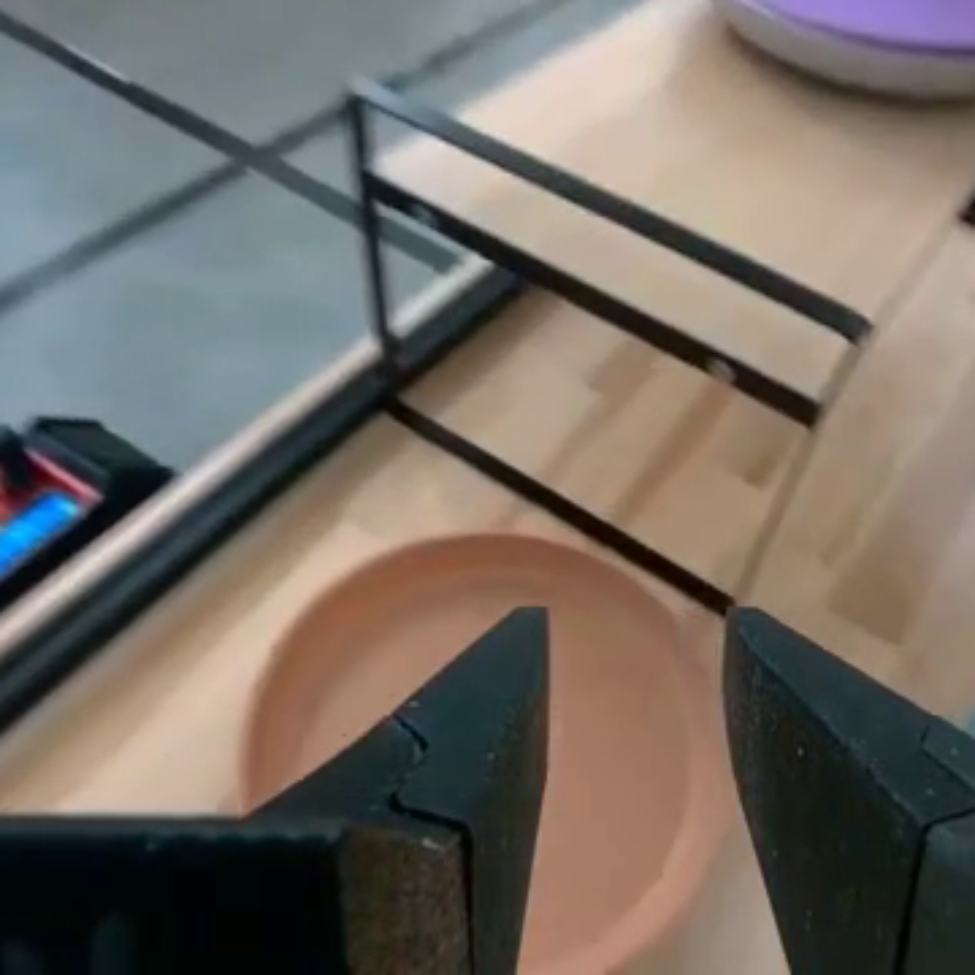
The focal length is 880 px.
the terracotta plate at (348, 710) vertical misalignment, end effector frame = down: 0.148 meters
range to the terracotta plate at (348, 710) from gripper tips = 0.274 meters
